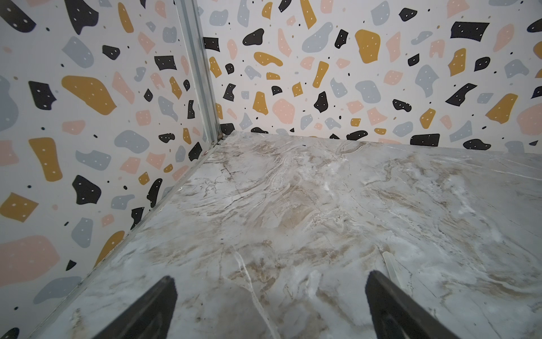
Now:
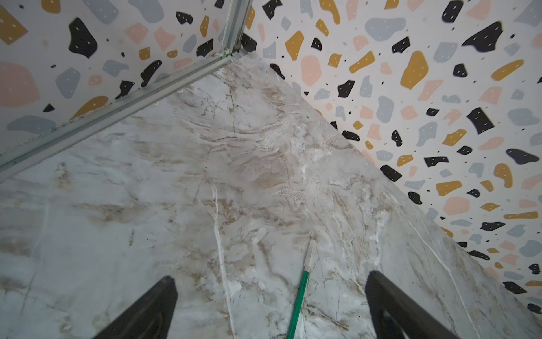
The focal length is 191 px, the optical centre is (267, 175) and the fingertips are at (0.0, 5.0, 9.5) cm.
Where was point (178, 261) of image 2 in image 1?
out of view
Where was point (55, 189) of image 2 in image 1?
out of view
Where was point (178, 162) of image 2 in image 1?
[192, 248]
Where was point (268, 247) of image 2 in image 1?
[332, 293]
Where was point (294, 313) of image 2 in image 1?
out of view
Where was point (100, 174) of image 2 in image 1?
[115, 302]
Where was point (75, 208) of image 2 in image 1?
out of view
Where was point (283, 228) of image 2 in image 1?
[339, 258]
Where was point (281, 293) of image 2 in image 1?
out of view
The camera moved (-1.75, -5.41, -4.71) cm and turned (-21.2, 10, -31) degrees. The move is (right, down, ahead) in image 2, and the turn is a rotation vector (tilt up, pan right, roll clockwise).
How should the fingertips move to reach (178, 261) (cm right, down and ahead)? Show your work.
Same point in image 1: out of view, so can't triangulate
Depth ~ 22.8 cm
Right of the camera ~ -10.7 cm
Down from the camera ~ 9.6 cm
From the fingertips = (right, down, depth) - fingertips = (-10.7, 9.6, 22.8) - (0.0, 5.0, 9.5) = (-10.7, 4.6, 13.3) cm
Between the fingers? no
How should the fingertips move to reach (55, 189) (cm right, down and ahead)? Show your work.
Same point in image 1: out of view, so can't triangulate
Depth ~ 20.7 cm
Right of the camera ~ -23.1 cm
Down from the camera ~ 1.3 cm
From the fingertips = (right, down, depth) - fingertips = (-23.1, 1.3, 20.7) - (0.0, 5.0, 9.5) = (-23.1, -3.7, 11.2) cm
Between the fingers? no
